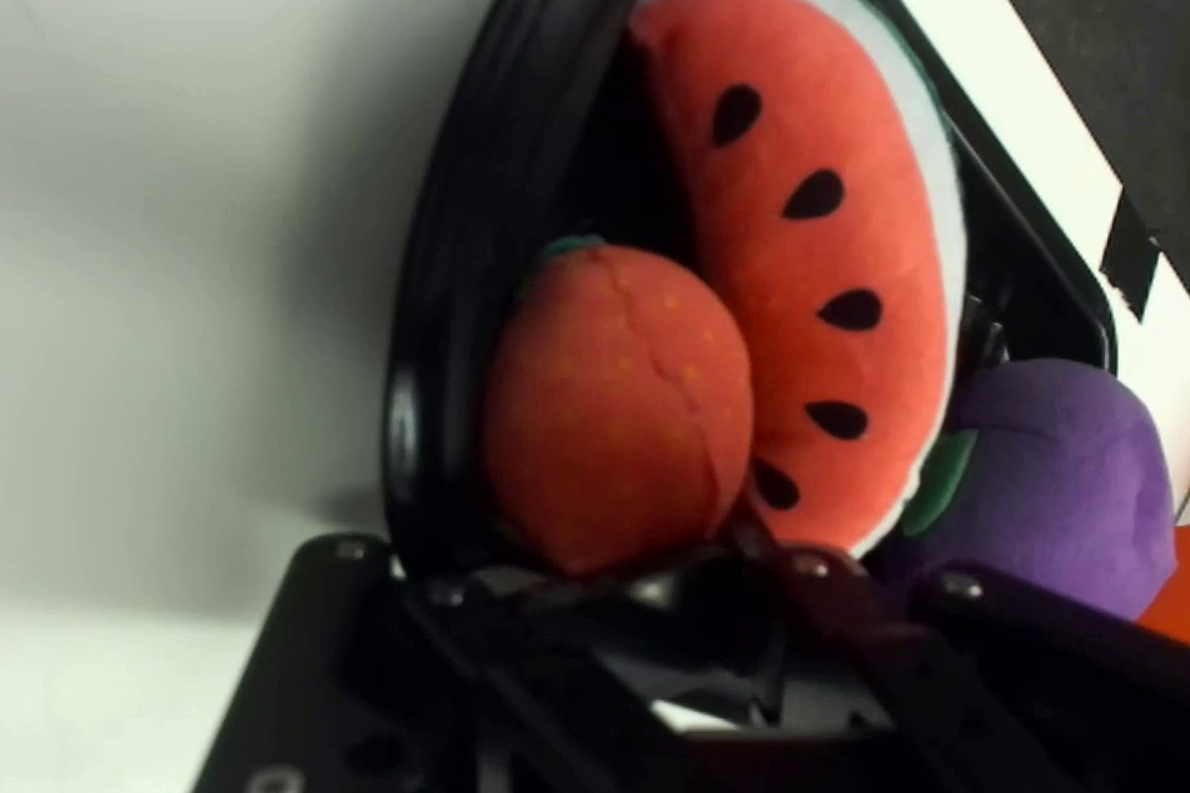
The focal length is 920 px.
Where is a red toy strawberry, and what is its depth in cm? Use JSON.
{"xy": [617, 394], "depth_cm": 13.3}
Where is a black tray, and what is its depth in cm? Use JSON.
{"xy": [489, 184], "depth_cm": 13.5}
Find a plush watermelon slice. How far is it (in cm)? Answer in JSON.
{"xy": [849, 245], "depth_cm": 14.9}
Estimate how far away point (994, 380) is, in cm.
24.8
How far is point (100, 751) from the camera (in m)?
0.137
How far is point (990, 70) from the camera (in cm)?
26.9
